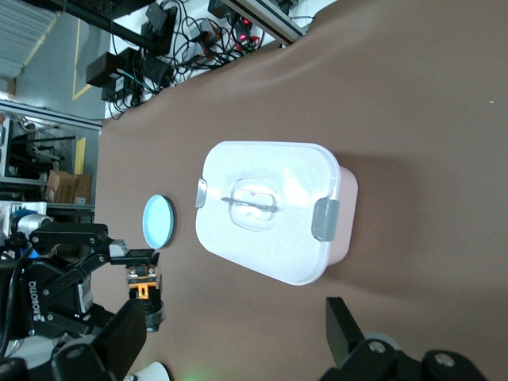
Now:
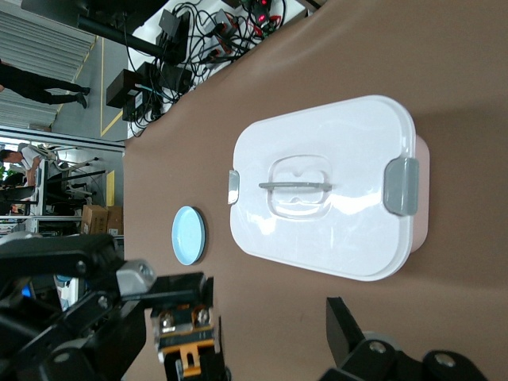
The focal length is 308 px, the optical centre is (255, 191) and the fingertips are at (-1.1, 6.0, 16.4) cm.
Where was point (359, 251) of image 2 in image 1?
[291, 262]
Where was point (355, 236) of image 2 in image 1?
[289, 251]
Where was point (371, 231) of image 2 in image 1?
[300, 249]
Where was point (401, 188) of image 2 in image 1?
[324, 221]
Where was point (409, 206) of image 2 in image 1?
[328, 235]
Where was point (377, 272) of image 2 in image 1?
[301, 280]
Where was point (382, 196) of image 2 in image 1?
[311, 224]
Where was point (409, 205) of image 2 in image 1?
[328, 234]
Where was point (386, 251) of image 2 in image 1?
[308, 265]
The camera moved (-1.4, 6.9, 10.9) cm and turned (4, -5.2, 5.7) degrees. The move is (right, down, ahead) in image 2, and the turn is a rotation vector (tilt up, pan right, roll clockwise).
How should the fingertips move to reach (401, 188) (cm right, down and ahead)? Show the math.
In image 1: (324, 221)
Lens distortion: small
Without the rotation = (324, 221) rotated by (-4, 5.2, -5.7) degrees = (359, 235)
Disparity in y = 235 - 188 = 47 px
Pixels from centre = 235 - 191 = 44 px
Depth = (focal length × move down - pixels from centre × move ahead) / disparity = (308 × 6.9 - 44 × 10.9) / 47 = (2125.2 - 479.6) / 47 = 1645.6 / 47 = 35.0 cm
Right of the camera = (x - centre x) × depth / focal length = (401 - 255) × 35.0 / 308 = 16.6 cm
Down from the camera = (y - centre y) × depth / focal length = (188 - 191) × 35.0 / 308 = -0.3 cm
Offset = (right, down, depth) - fingertips = (16.6, -0.3, 35.0) - (-1.1, 6.0, 16.4) = (17.7, -6.3, 18.6) cm
Between the fingers? no
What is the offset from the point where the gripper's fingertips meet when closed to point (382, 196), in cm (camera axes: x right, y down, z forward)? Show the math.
In image 1: (311, 224)
Lens distortion: small
Without the rotation = (311, 224) rotated by (-4, 5.2, -5.7) degrees = (345, 240)
Disparity in y = 240 - 196 = 44 px
Pixels from centre = 240 - 191 = 49 px
Depth = (focal length × move down - pixels from centre × move ahead) / disparity = (308 × 6.9 - 49 × 10.9) / 44 = (2125.2 - 534.1) / 44 = 1591.1 / 44 = 36.2 cm
Right of the camera = (x - centre x) × depth / focal length = (382 - 255) × 36.2 / 308 = 14.9 cm
Down from the camera = (y - centre y) × depth / focal length = (196 - 191) × 36.2 / 308 = 0.6 cm
Offset = (right, down, depth) - fingertips = (14.9, 0.6, 36.2) - (-1.1, 6.0, 16.4) = (16.0, -5.4, 19.8) cm
Between the fingers? no
